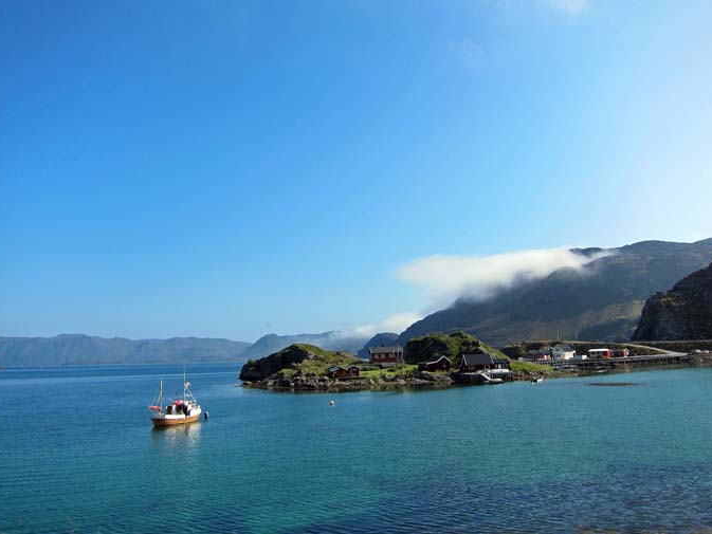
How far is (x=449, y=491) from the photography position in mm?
34044

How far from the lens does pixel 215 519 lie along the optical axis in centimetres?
3090

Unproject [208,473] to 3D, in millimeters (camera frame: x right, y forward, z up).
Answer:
(-12652, 44084, -17865)

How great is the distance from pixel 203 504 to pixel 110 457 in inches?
937

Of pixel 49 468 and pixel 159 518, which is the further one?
pixel 49 468

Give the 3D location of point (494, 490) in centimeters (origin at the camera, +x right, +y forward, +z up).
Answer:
(920, 3384, -1489)

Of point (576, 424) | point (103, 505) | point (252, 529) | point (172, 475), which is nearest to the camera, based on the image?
point (252, 529)

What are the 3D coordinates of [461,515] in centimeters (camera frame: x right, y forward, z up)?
(604, 2909, -1425)

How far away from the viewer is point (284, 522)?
97.3 feet

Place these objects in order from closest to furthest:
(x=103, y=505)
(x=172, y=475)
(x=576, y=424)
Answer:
(x=103, y=505) → (x=172, y=475) → (x=576, y=424)

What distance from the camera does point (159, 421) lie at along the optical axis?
72281mm

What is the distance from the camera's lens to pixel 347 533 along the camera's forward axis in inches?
1070

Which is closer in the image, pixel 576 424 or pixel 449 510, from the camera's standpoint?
pixel 449 510

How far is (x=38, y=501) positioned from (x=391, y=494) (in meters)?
25.4

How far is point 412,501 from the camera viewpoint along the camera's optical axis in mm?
32096

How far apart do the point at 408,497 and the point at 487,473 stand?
8464 millimetres

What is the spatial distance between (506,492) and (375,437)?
25.9 meters

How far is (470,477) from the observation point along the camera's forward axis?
37.5 meters

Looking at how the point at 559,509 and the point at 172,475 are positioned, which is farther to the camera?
the point at 172,475

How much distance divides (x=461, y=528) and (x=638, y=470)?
1806 cm

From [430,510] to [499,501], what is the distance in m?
4.55

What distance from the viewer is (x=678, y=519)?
2667cm

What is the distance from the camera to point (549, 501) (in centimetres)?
3077
